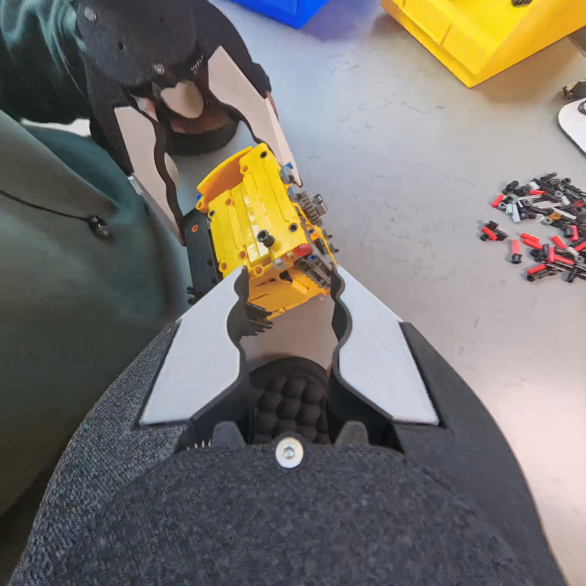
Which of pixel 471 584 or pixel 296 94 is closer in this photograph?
pixel 471 584

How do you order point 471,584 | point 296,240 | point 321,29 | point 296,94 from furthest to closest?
1. point 321,29
2. point 296,94
3. point 296,240
4. point 471,584

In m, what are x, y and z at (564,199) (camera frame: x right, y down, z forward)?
(0.282, -0.097, 0.258)

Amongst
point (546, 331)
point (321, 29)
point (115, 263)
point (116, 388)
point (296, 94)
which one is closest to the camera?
point (116, 388)

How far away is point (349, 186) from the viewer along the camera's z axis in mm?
279

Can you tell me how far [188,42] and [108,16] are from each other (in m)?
0.05

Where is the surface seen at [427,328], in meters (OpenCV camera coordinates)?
(0.126, 0.033, 0.231)

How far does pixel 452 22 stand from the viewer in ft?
0.90

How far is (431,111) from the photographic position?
305 millimetres

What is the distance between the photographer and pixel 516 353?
22.2cm

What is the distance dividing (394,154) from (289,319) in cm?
22.9

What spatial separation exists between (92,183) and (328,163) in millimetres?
244

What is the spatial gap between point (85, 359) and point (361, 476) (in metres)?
0.18

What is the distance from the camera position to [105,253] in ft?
0.64

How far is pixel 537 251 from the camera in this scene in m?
0.24

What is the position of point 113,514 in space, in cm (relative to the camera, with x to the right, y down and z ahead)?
(-3.1, 3.9, 4.3)

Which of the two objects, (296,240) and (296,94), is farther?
(296,94)

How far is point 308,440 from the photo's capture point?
7.50 inches

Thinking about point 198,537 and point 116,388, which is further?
point 116,388

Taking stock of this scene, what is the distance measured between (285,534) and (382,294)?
0.731 ft

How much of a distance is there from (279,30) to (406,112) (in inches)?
8.94

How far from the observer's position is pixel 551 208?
0.26 meters

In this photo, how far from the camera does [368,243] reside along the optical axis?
25.8cm
